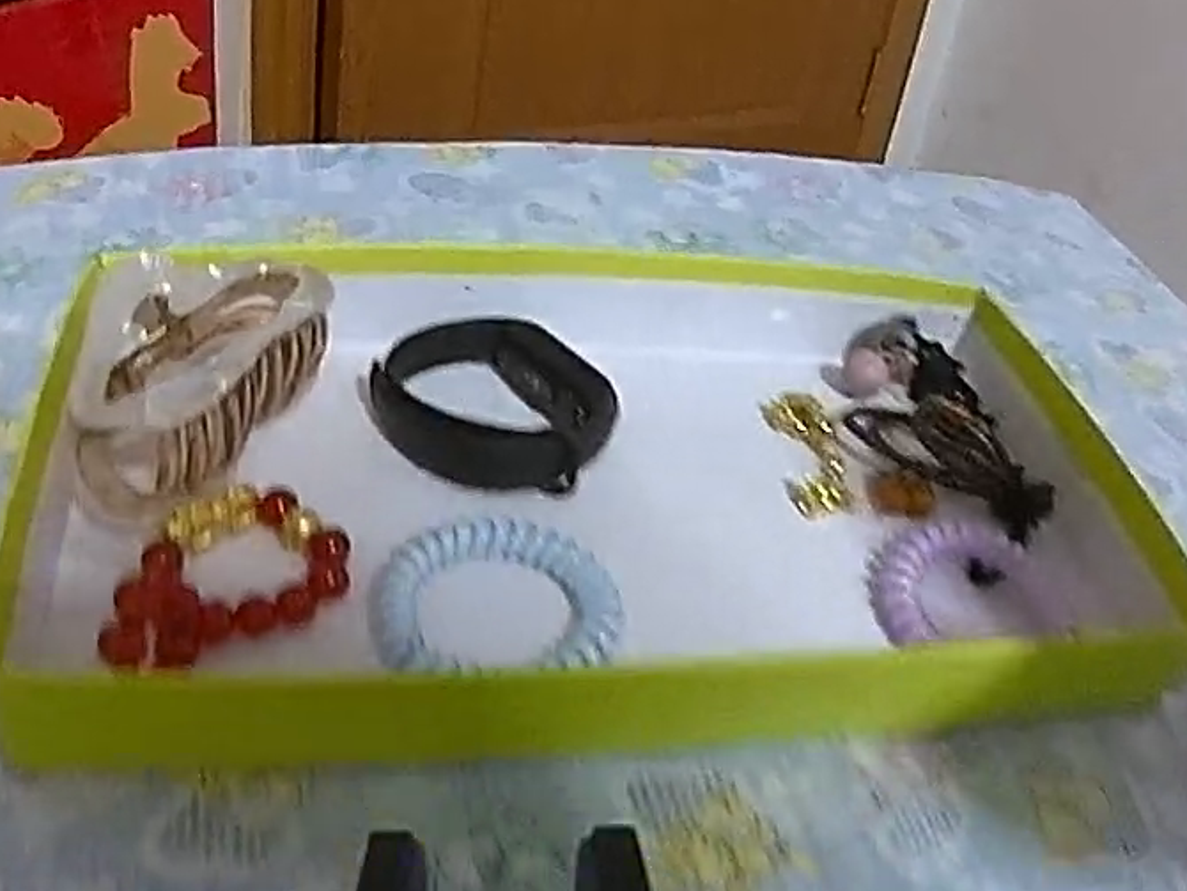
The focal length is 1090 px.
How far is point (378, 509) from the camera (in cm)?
26.6
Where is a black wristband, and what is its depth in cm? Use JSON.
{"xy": [574, 399], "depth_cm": 28.1}
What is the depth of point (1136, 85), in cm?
108.1
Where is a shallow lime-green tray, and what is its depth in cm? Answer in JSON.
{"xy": [62, 720], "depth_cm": 19.2}
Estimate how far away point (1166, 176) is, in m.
1.09
